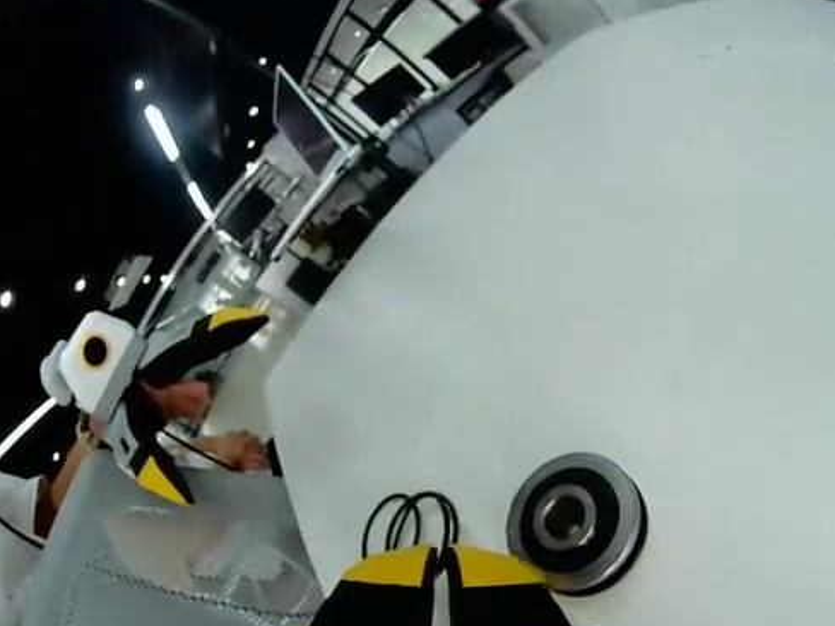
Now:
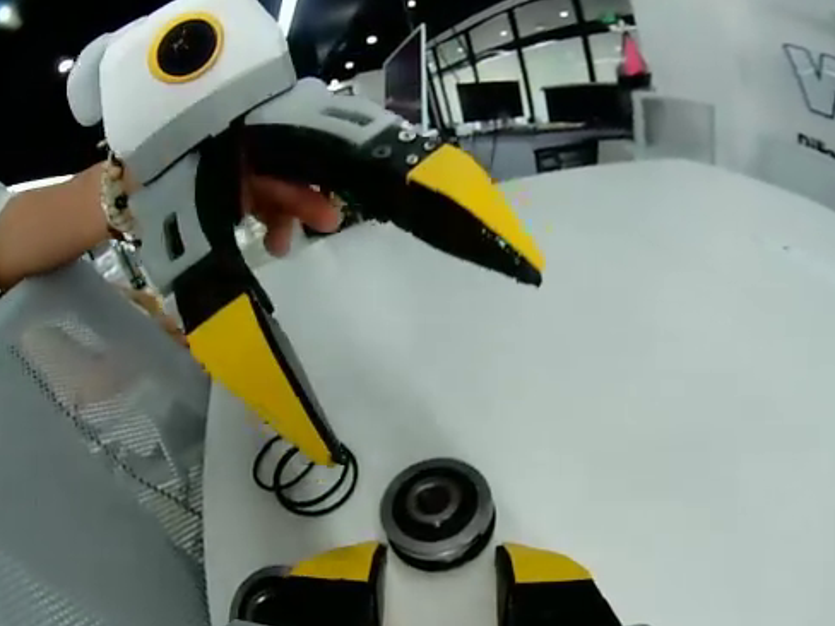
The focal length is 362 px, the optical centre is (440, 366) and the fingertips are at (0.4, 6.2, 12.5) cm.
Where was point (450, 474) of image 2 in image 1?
[569, 477]
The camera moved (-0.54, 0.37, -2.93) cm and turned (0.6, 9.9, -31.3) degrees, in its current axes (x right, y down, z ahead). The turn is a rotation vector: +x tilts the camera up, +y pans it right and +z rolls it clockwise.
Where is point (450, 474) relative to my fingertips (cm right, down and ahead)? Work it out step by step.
In image 1: (569, 477)
Lens distortion: too large to triangulate
Depth ≈ 13.1 cm
Right of the camera ≈ 0.4 cm
Down from the camera ≈ 4.1 cm
From the fingertips = (right, down, depth) - fingertips = (0.4, 4.1, 13.1) - (0.4, 6.2, 12.5) = (0.0, -2.1, 0.6) cm
Between the fingers? no
